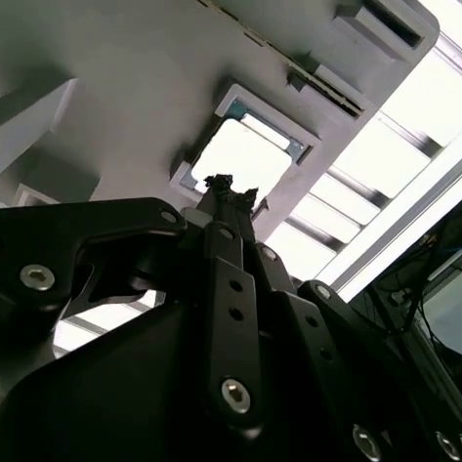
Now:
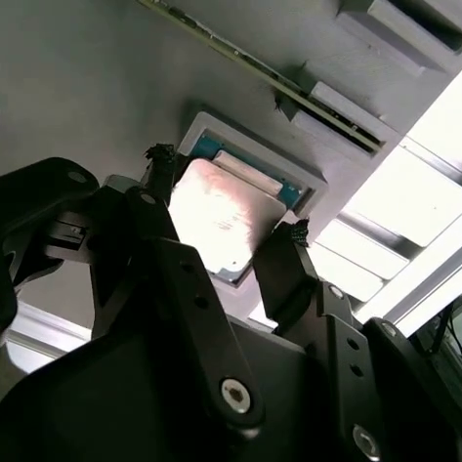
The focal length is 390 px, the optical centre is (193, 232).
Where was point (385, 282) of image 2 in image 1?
[362, 227]
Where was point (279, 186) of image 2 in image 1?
[287, 142]
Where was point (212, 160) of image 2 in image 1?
[240, 120]
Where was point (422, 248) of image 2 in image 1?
[390, 199]
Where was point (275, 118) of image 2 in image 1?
[287, 91]
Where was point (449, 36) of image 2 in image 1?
[408, 37]
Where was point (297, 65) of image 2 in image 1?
[304, 53]
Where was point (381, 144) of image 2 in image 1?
[362, 110]
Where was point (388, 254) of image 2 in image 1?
[365, 204]
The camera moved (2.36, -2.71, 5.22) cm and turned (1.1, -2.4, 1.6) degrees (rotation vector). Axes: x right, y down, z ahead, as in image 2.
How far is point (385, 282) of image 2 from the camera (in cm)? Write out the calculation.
Match in image 1: (362, 227)
Lens distortion: small
Without the rotation = (362, 227) rotated by (-1.1, 2.4, -1.6) degrees = (382, 229)
Shift in y = 229 - 282 = -53 px
Pixels from centre = 229 - 232 = -3 px
Depth = (focal length * move down - pixels from centre * move ahead) / shift = (390 * (-2.71) - (-3) * 5.22) / (-53) = (-1056.9 - (-15.66)) / (-53) = -1041.24 / (-53) = 19.6 cm
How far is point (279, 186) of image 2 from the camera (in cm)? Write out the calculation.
Match in image 1: (287, 142)
Lens distortion: small
Without the rotation = (287, 142) rotated by (-1.1, 2.4, -1.6) degrees = (302, 146)
Shift in y = 146 - 186 = -40 px
Pixels from centre = 146 - 232 = -86 px
Depth = (focal length * move down - pixels from centre * move ahead) / shift = (390 * (-2.71) - (-86) * 5.22) / (-40) = (-1056.9 - (-448.92)) / (-40) = -607.98 / (-40) = 15.2 cm
